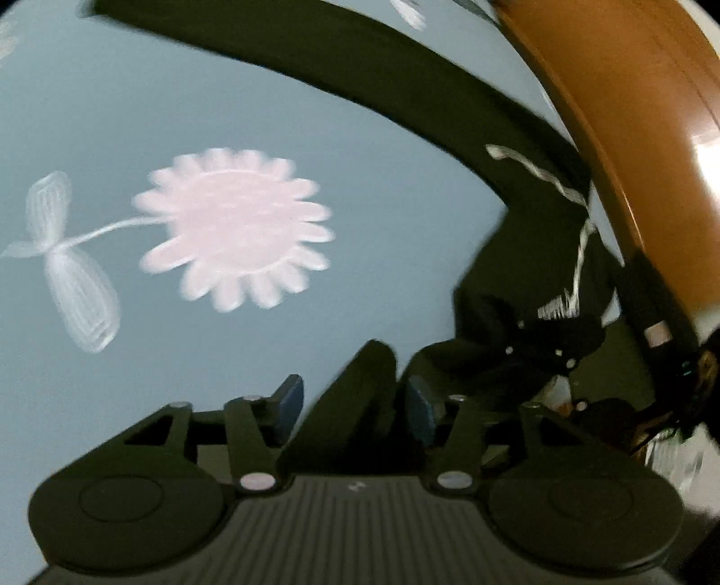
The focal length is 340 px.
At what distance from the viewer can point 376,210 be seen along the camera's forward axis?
0.889 feet

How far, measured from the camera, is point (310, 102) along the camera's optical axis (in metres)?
0.265

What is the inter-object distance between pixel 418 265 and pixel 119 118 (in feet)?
0.895

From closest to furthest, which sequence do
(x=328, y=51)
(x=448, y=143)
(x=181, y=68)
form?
(x=181, y=68) → (x=328, y=51) → (x=448, y=143)

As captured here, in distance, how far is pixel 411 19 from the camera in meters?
0.435

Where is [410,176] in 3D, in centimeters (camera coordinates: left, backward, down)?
(-4.7, -30.4, -12.5)

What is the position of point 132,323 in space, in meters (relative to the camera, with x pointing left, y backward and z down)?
(0.129, -0.158, 0.010)

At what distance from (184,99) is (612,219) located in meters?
0.921

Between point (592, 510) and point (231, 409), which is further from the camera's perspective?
point (231, 409)

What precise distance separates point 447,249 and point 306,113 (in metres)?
0.179

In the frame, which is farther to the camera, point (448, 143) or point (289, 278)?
point (448, 143)

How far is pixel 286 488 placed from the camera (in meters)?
0.061

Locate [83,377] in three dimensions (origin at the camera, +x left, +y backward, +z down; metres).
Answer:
(0.153, -0.135, 0.039)

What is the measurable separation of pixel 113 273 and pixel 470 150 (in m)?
0.396

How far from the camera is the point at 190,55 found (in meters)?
0.211

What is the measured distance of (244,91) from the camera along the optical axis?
232 mm

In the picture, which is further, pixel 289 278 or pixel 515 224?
pixel 515 224

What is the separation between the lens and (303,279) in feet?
0.725

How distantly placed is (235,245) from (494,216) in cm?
29.4

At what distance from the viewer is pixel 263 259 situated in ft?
0.689

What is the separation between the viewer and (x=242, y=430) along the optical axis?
81 millimetres

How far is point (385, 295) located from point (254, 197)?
120 mm

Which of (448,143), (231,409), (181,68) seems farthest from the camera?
(448,143)
